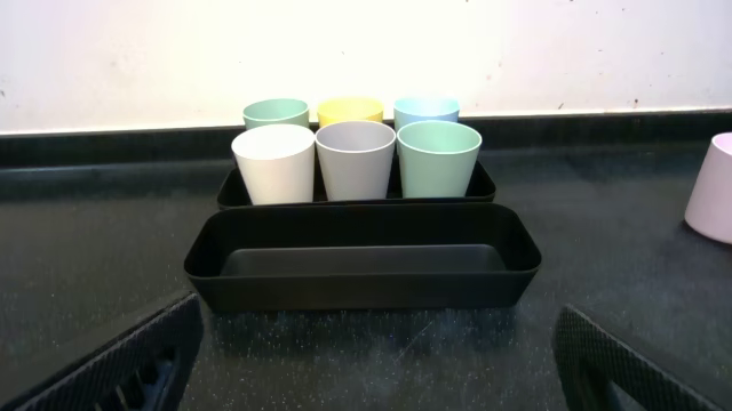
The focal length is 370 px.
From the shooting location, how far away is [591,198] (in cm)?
39.9

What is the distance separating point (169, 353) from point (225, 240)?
26.0cm

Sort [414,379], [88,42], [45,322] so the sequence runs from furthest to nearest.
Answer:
[88,42], [45,322], [414,379]

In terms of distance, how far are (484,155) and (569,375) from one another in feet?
1.39

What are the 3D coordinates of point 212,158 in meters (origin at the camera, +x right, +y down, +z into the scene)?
(-0.190, -0.063, 0.483)

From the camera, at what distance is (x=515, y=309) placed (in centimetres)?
28.1

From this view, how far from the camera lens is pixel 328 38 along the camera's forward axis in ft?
1.37

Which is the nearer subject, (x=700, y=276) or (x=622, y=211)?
(x=700, y=276)

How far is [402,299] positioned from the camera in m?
0.28

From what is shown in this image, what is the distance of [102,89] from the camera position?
1.454ft

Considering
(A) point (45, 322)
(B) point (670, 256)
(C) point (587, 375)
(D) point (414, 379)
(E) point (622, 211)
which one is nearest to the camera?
(C) point (587, 375)

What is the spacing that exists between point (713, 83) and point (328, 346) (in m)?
0.59

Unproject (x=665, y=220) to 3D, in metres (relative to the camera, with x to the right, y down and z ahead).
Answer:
(0.306, 0.014, 0.365)

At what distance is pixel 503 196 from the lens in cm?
40.2

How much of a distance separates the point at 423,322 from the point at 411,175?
13.1 cm

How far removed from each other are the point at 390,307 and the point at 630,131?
1.435ft

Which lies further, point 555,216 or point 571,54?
point 571,54

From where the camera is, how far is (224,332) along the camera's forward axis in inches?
10.60

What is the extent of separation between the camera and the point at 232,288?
0.27 m

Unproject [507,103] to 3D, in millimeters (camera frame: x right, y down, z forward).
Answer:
(191, -132, 473)

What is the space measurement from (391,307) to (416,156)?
12.9 centimetres

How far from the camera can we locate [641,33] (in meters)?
0.44

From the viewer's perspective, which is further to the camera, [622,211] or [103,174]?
[103,174]
